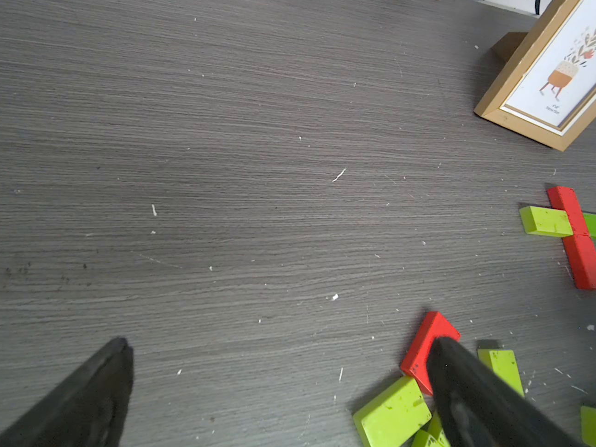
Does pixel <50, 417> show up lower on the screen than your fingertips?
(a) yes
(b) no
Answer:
(a) yes
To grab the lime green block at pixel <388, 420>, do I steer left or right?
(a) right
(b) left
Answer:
(a) right
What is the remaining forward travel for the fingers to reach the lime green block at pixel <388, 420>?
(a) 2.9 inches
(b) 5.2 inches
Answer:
(a) 2.9 inches
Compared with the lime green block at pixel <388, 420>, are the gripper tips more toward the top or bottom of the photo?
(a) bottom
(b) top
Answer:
(b) top
